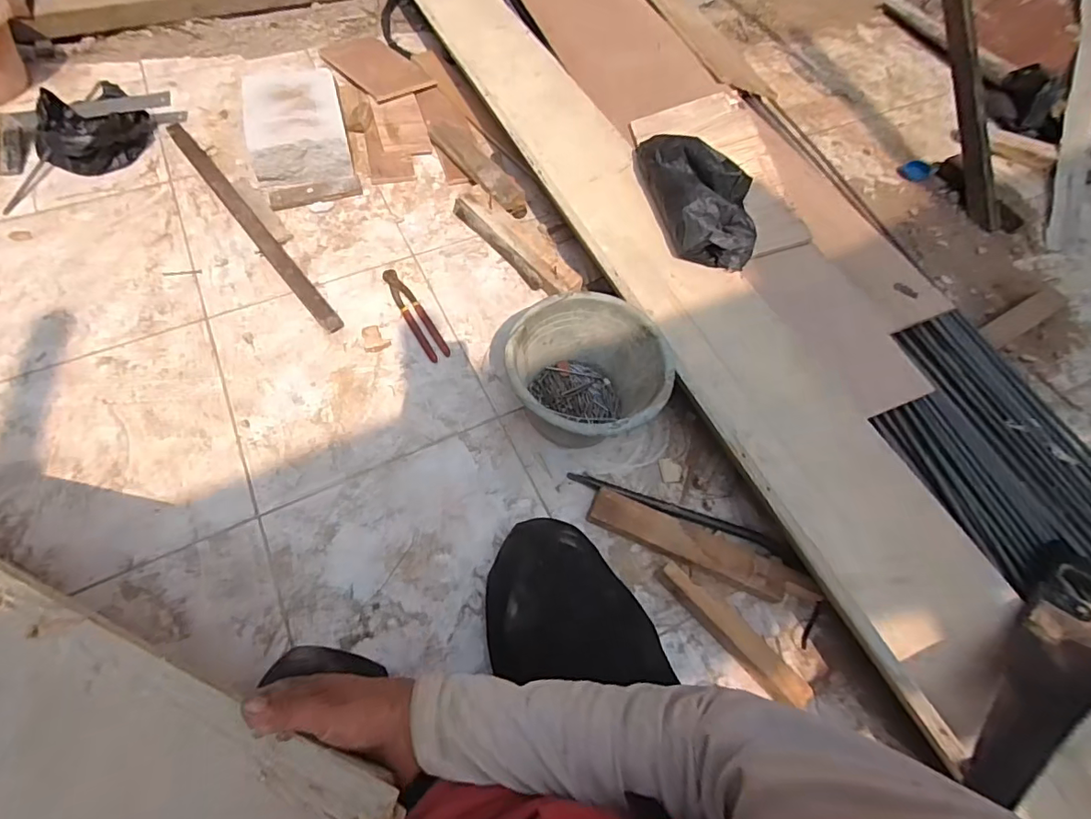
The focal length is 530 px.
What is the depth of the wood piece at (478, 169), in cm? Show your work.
Edge pixels: (433, 121), (527, 212)
True size ≈ 29.0 cm
Apparent size = √((527 - 433)² + (212 - 121)²) = 131 px
Distance from the camera = focal length · true size / apparent size = 530 · 29.0 / 131 = 117.3 cm
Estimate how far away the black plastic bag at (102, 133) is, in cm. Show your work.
Edge pixels: (35, 129), (154, 128)
True size ≈ 25.6 cm
Apparent size = √((154 - 35)² + (129 - 128)²) = 119 px
Distance from the camera = focal length · true size / apparent size = 530 · 25.6 / 119 = 114.0 cm
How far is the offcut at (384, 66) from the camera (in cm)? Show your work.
Edge pixels: (319, 51), (435, 83)
True size ≈ 30.5 cm
Apparent size = √((435 - 319)² + (83 - 51)²) = 120 px
Distance from the camera = focal length · true size / apparent size = 530 · 30.5 / 120 = 134.7 cm
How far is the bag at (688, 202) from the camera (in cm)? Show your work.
Edge pixels: (672, 134), (734, 271)
True size ≈ 28.6 cm
Apparent size = √((734 - 672)² + (271 - 134)²) = 150 px
Distance from the camera = focal length · true size / apparent size = 530 · 28.6 / 150 = 101.1 cm
